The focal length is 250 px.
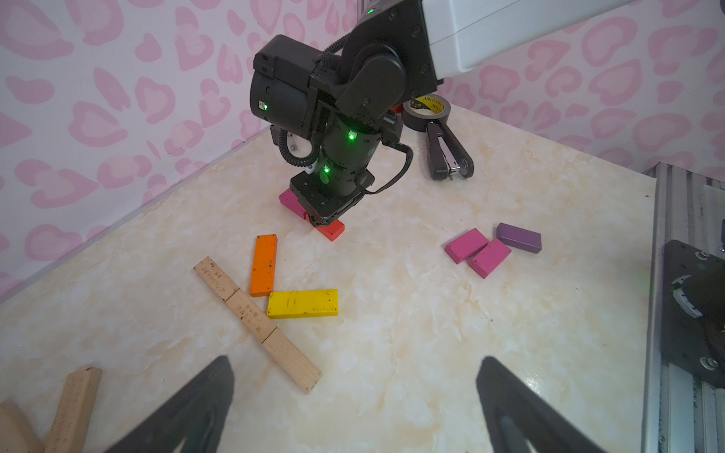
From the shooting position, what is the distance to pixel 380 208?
0.439 metres

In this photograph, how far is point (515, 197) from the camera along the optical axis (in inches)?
17.88

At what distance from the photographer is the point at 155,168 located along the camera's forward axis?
0.459 m

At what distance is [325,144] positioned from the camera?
0.231 metres

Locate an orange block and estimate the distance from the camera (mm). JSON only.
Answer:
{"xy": [264, 265], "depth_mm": 362}

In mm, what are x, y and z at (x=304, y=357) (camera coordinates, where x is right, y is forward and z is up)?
(-59, 295, -144)

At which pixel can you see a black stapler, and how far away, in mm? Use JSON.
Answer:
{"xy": [448, 153], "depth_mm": 485}

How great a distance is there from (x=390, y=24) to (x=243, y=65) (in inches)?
18.08

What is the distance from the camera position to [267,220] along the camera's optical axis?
427 mm

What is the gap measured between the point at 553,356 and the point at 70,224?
712mm

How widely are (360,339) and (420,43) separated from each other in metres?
0.291

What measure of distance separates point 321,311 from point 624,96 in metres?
0.674

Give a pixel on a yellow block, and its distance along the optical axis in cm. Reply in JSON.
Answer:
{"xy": [301, 302], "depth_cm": 33.0}

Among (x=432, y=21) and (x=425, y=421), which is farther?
(x=425, y=421)

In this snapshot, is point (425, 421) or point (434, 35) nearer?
point (434, 35)

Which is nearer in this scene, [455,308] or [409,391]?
[409,391]

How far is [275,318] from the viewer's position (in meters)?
0.328

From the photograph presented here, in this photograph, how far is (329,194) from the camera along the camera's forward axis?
28.1 centimetres

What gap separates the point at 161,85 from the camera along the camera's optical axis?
1.350ft

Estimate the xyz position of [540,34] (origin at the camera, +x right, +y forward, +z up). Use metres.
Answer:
(0.104, 0.141, 0.099)
